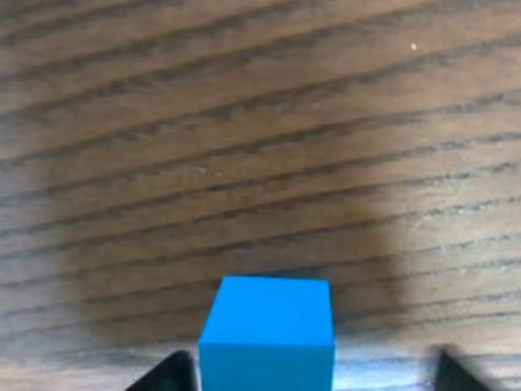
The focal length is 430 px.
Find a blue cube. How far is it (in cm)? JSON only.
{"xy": [267, 357], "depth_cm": 8.2}
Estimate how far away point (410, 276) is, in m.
0.106
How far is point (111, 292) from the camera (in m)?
0.108
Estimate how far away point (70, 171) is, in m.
0.097
